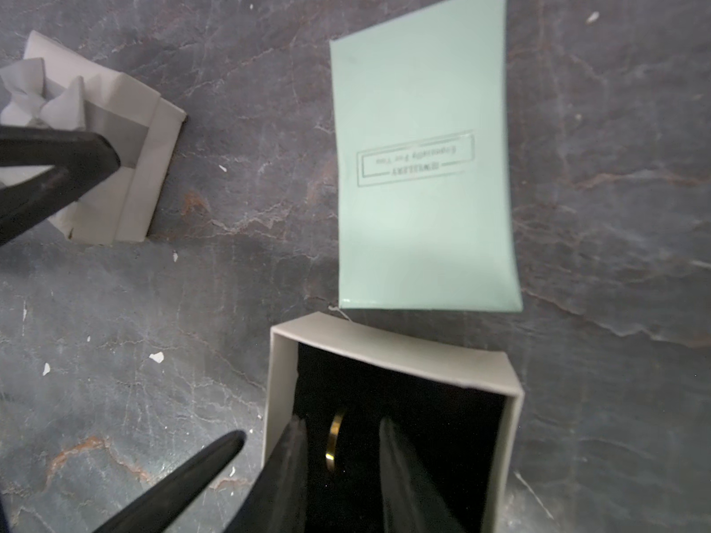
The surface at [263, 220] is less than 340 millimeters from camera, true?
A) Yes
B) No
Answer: A
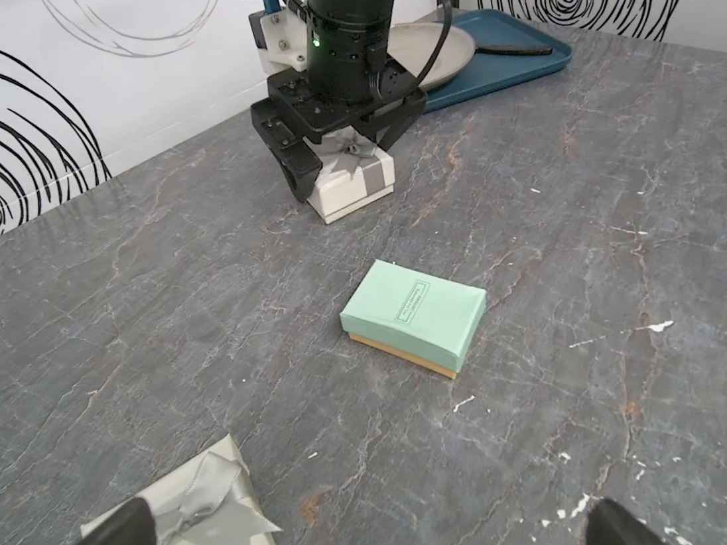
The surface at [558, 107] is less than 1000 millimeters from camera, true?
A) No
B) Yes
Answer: B
